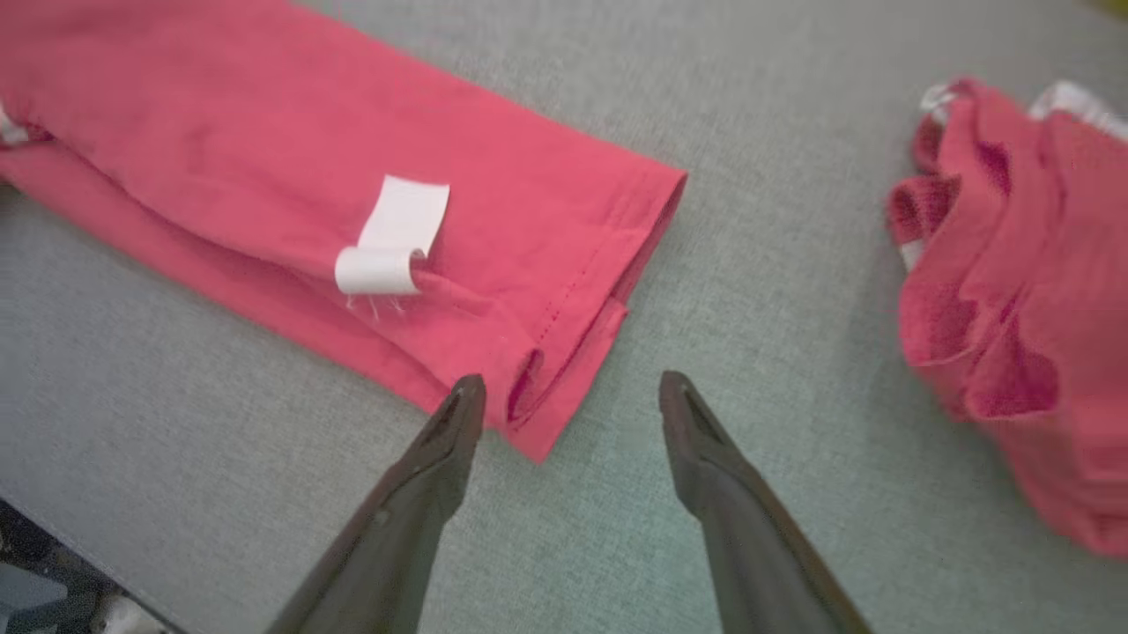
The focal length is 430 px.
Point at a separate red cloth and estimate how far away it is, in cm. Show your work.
Pixel: (221, 117)
Endpoints: (241, 314), (370, 38)
Size in the image = √((370 − 241)² + (314 − 38)²) = 305 px
True size ≈ 12.8 cm
Distance from the camera = focal length × true size / size in the image = 430 × 12.8 / 305 = 18.0 cm
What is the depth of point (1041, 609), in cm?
14.9
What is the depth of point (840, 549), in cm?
15.4
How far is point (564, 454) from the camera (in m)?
0.162
